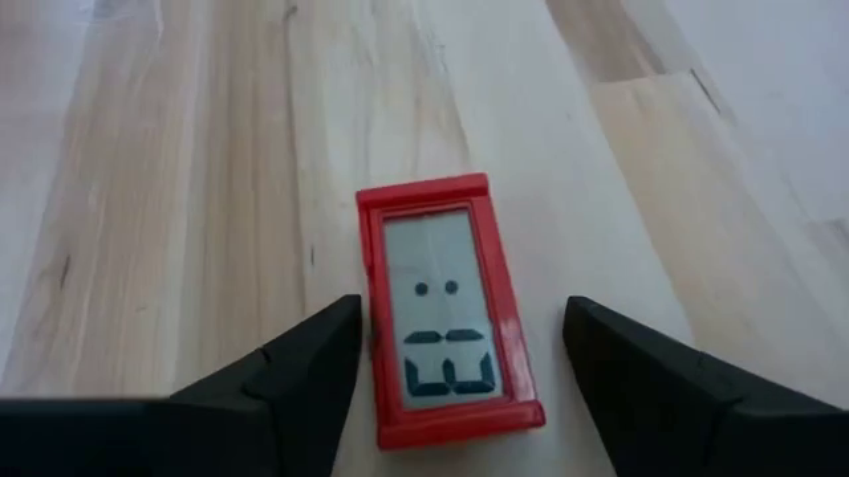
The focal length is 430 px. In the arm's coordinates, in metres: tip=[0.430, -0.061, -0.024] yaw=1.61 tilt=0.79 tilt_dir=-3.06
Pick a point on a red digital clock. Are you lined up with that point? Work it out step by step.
Red digital clock: pixel (455, 392)
Where the gripper would land, going straight down: (468, 315)
Gap right in the picture ≈ -0.004 m
Gap up in the picture ≈ -0.021 m
Picture right, in the arm's axes = (cos(yaw), sin(yaw)) = (cos(1.61), sin(1.61)) = (-0.039, 0.999)
Picture up, in the arm's axes = (-sin(yaw), cos(yaw)) = (-0.999, -0.039)
Move = gap right * picture right + gap up * picture up = -0.004 * (-0.039, 0.999) + (-0.021) * (-0.999, -0.039) = (0.021, -0.003) m
New position = tip + move = (0.430, -0.061) + (0.021, -0.003) = (0.451, -0.064) m
Length of the move = sqrt(0.021^2 + (-0.003)^2) = 0.021 m
Lined up (within 0.02 m)? 0.021 >= 0.02, so no
